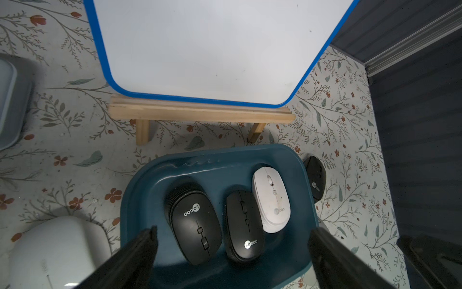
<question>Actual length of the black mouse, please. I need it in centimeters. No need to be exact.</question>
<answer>10 cm</answer>
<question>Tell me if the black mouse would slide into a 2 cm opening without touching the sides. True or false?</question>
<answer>false</answer>
